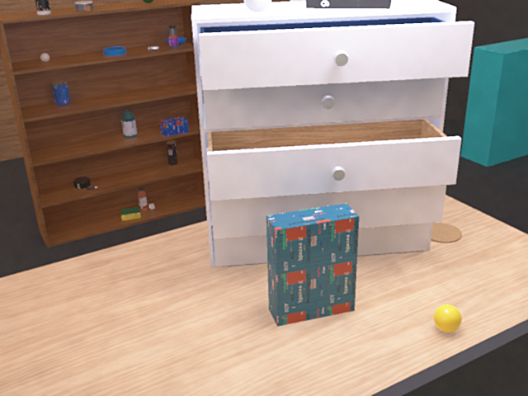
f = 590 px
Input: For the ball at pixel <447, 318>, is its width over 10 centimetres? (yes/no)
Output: no
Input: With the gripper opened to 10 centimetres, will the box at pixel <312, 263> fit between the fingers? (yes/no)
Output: no
